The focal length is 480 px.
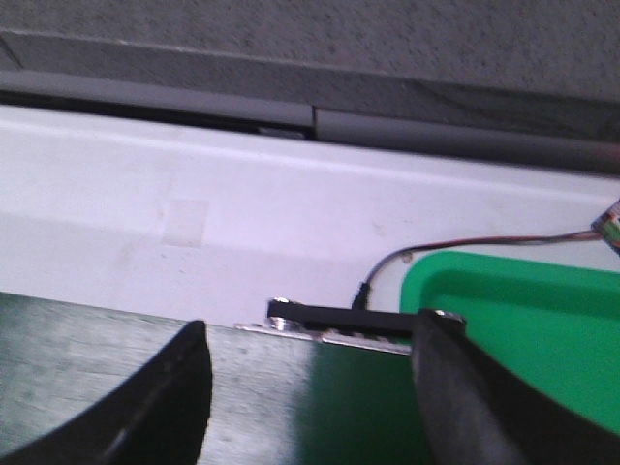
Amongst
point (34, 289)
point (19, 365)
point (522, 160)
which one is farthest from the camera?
point (522, 160)

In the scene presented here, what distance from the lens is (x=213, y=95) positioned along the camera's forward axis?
379mm

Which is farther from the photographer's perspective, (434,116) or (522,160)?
(522,160)

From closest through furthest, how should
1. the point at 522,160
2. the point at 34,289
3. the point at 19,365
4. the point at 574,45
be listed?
1. the point at 19,365
2. the point at 574,45
3. the point at 34,289
4. the point at 522,160

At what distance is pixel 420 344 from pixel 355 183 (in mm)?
288

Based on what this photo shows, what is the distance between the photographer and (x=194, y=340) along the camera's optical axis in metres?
0.10

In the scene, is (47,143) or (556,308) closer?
(556,308)

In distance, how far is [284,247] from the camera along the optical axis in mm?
362

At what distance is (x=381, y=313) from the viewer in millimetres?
277

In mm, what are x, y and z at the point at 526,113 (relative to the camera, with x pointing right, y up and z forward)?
(146, 72, 320)

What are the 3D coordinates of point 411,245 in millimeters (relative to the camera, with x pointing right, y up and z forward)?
(79, -18, 360)

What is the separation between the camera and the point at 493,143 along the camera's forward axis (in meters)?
0.38

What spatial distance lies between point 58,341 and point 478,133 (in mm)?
321

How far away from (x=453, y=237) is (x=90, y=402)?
0.26 metres

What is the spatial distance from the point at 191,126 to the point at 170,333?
0.712 ft

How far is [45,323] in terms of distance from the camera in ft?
0.88

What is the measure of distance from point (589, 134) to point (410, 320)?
0.613 feet

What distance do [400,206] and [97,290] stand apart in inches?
9.26

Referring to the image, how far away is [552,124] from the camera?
32.5cm

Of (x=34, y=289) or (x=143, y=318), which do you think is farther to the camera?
(x=34, y=289)

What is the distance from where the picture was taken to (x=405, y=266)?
13.85 inches

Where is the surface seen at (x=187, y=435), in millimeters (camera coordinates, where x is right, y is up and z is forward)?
(-23, -41, 91)

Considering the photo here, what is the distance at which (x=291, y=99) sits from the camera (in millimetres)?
346
